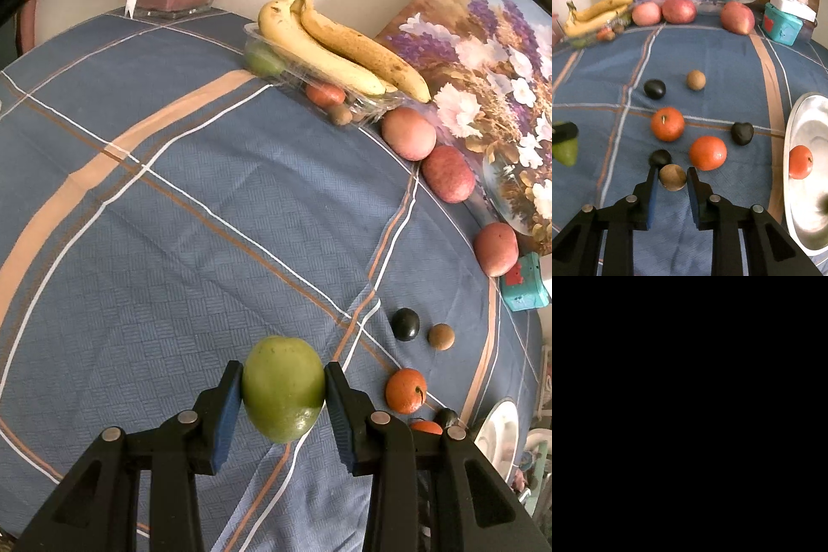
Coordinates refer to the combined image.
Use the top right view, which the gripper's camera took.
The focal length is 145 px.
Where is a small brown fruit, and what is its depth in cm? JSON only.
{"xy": [673, 177], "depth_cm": 12.5}
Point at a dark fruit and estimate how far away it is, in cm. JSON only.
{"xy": [660, 158], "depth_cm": 14.7}
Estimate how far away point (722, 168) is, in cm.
15.2
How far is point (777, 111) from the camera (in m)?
0.163
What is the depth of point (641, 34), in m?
0.265
